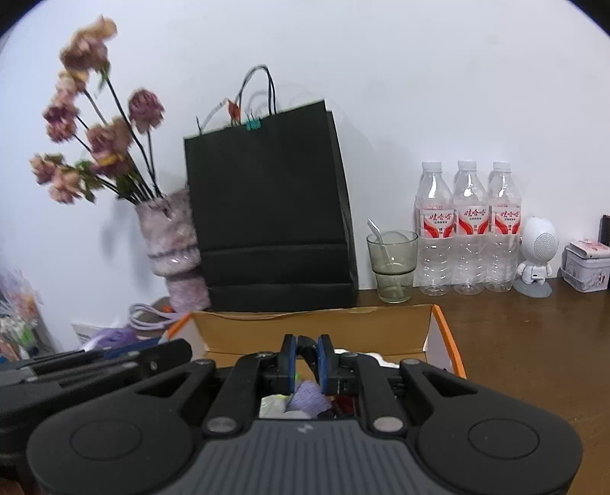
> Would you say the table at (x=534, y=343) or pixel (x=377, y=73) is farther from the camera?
It would be pixel (x=377, y=73).
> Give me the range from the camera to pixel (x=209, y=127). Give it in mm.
460 mm, roughly.
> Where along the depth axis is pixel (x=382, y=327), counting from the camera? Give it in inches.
Looks like 12.9 in.
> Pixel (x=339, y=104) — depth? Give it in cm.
Pixel (x=339, y=104) sits about 42.6 cm away.
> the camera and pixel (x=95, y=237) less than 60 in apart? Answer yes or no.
Yes
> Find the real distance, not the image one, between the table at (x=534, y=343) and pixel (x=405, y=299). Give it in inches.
9.3 in
